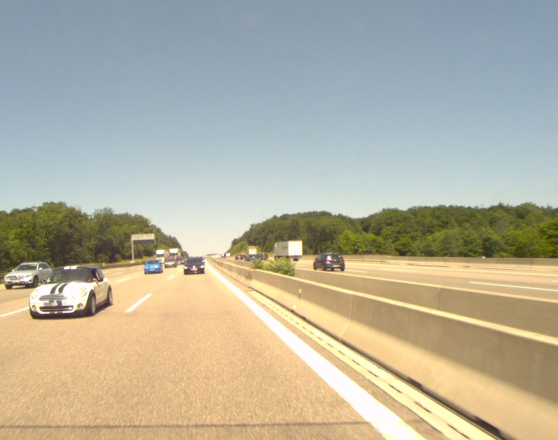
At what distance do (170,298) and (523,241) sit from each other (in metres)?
85.4

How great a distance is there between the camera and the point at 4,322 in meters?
10.1

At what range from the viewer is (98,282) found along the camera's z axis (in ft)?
42.3

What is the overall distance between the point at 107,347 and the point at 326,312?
14.1 feet

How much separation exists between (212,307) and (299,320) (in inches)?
130

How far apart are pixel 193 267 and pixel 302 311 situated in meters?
25.9

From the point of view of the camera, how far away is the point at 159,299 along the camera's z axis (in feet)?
50.7

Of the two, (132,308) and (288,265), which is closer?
(132,308)

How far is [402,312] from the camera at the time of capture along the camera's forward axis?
917cm

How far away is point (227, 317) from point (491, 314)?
5696 millimetres

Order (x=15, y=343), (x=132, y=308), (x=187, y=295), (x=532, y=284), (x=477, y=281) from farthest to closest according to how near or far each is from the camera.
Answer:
(x=477, y=281), (x=532, y=284), (x=187, y=295), (x=132, y=308), (x=15, y=343)

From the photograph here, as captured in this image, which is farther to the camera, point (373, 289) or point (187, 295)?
point (187, 295)

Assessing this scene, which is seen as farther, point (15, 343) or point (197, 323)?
point (197, 323)

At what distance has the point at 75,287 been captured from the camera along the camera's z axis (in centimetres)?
1073

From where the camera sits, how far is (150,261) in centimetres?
4241

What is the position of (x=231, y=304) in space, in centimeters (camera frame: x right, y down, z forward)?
(-162, 264, 1301)

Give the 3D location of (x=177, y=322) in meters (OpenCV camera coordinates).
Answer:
(-2.59, 2.54, 9.99)

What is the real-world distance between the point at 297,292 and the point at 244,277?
36.0 feet

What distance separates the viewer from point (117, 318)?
10809 millimetres

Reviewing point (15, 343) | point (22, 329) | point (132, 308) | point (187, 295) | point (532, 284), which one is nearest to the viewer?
point (15, 343)

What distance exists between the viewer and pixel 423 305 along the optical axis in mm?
8581

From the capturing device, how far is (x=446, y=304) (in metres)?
7.90

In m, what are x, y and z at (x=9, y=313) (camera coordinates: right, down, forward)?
(-8.73, 2.96, 11.89)
